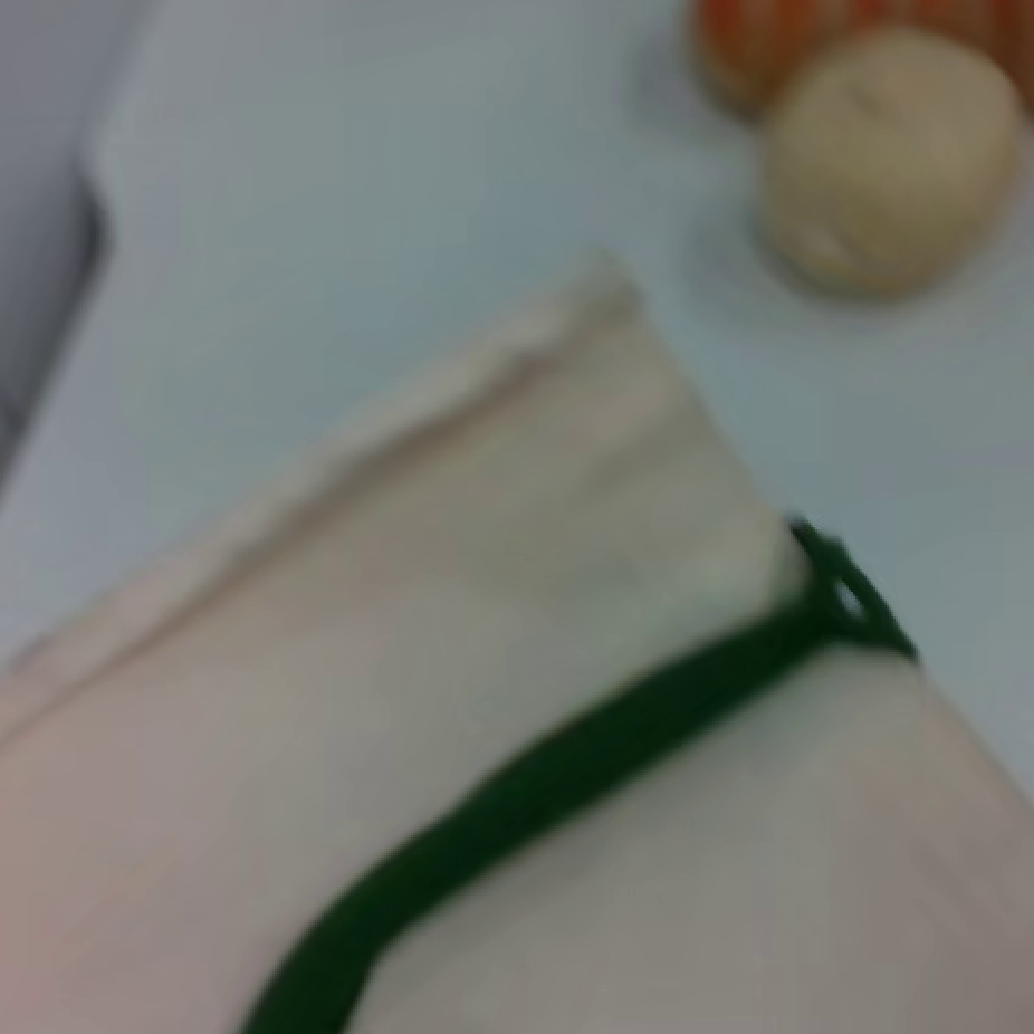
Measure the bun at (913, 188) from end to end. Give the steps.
Real size: about 6.0 cm
Endpoints: (798, 72), (976, 251)
Apparent size = sqrt((976 - 798)^2 + (251 - 72)^2) = 252 px
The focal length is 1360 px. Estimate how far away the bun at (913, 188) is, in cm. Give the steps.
Depth = focal length * real size / apparent size = 1360 * 6.0 / 252 = 32.4 cm
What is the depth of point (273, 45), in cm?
45.7
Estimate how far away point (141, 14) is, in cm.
47.5
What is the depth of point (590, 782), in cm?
26.6
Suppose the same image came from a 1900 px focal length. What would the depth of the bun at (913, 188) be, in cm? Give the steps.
Depth = focal length * real size / apparent size = 1900 * 6.0 / 252 = 45.2 cm
